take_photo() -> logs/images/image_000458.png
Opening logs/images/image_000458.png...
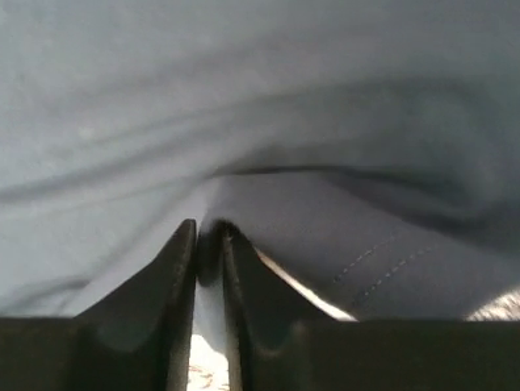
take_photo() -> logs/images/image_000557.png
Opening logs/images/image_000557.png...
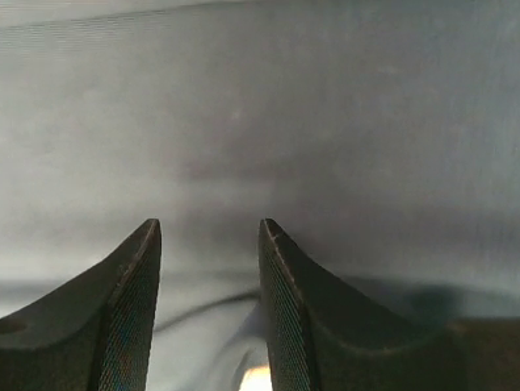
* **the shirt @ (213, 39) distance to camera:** 13cm
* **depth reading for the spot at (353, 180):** 15cm
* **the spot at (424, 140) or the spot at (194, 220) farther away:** The spot at (194, 220)
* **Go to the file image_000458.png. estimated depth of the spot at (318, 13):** 13cm
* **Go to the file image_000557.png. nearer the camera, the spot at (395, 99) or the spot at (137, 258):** The spot at (137, 258)
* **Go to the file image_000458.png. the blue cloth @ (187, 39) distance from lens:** 16cm
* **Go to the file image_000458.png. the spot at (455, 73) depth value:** 13cm
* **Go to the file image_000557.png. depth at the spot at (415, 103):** 13cm
